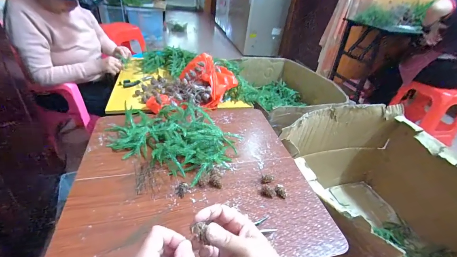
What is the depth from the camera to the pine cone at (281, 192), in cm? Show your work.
Opposite edges: (277, 184), (284, 199)
Physical span across the view: about 4.1 cm
Span in the image = sqrt((284 - 277)^2 + (199 - 184)^2) = 17 px
Focal length: about 230 px
Distance from the camera = focal length * physical span / span in the image = 230 * 4.1 / 17 = 55.5 cm
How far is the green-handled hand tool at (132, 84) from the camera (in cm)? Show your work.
Opposite edges: (122, 82), (152, 77)
Physical span across the view: about 14.0 cm
Span in the image = sqrt((152 - 122)^2 + (82 - 77)^2) = 30 px
Distance from the camera = focal length * physical span / span in the image = 230 * 14.0 / 30 = 107.3 cm
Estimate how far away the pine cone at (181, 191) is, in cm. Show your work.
Opposite edges: (187, 183), (177, 195)
Physical span across the view: about 3.8 cm
Span in the image = sqrt((187 - 177)^2 + (195 - 183)^2) = 16 px
Distance from the camera = focal length * physical span / span in the image = 230 * 3.8 / 16 = 54.6 cm
